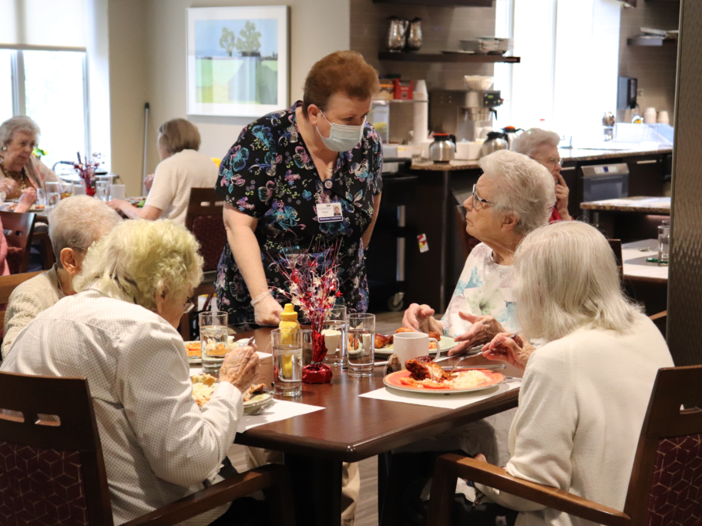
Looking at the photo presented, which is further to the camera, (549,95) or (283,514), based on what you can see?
(549,95)

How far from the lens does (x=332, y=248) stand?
2.83 meters

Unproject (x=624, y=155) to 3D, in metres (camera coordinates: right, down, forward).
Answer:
(2.59, -1.02, 8.17)

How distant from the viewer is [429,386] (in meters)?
2.02

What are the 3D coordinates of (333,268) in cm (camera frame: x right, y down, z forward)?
(-5, 2, 256)

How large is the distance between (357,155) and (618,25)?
7.97m

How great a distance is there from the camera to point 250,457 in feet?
8.03

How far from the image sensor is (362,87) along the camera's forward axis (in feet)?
8.90

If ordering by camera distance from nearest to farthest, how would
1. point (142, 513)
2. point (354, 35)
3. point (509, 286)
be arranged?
point (142, 513)
point (509, 286)
point (354, 35)

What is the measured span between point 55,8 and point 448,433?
7.23 m

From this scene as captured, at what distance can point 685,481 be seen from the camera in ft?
5.41

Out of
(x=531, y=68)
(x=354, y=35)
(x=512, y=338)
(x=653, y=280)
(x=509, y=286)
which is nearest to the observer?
(x=512, y=338)

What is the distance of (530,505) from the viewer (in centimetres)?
180

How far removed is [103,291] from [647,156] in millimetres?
7824

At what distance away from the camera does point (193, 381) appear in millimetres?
2017

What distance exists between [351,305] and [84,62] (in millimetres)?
6465

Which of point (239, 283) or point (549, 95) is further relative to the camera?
point (549, 95)

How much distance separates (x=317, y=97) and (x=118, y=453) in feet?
4.82

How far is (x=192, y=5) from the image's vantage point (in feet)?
26.3

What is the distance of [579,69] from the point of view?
10313mm

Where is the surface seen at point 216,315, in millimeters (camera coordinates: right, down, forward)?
(-363, 141, 2298)

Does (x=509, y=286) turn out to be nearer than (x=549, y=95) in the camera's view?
Yes

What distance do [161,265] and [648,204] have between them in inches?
148
